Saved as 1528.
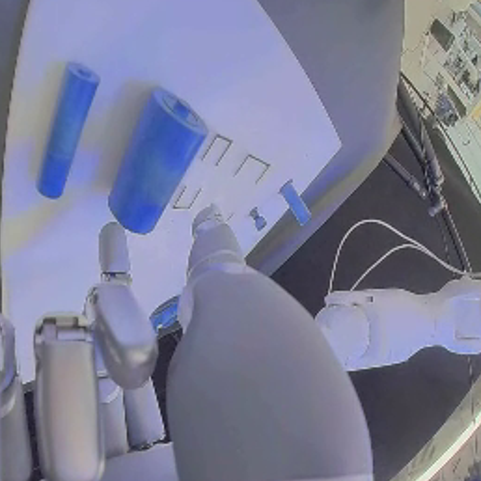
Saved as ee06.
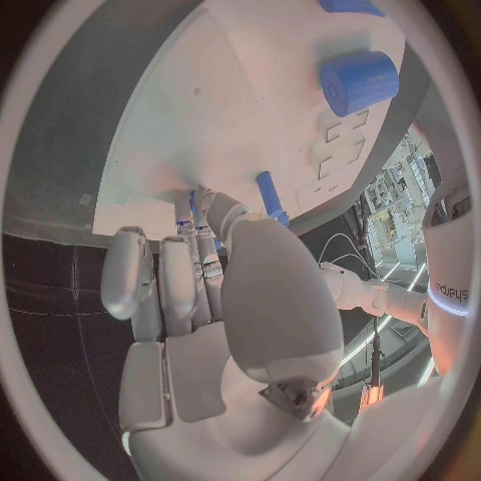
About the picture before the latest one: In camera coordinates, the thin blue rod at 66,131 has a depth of 0.082 m.
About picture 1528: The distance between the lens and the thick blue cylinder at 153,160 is 0.115 m.
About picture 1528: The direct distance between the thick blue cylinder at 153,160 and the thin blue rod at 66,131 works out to 0.043 m.
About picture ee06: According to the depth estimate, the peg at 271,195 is 0.126 m from the camera.
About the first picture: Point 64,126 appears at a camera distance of 0.080 m.
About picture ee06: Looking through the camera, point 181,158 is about 0.098 m away.
